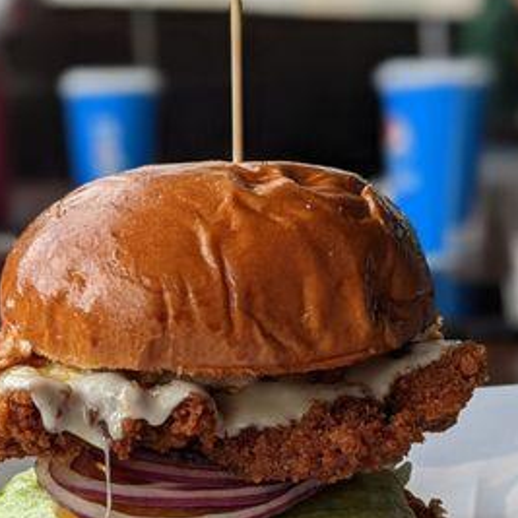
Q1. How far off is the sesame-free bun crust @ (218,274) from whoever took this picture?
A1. 484 mm

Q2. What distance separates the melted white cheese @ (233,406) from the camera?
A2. 491 mm

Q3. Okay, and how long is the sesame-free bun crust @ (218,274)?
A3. 107 mm

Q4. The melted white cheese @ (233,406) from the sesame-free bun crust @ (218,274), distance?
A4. 34 mm

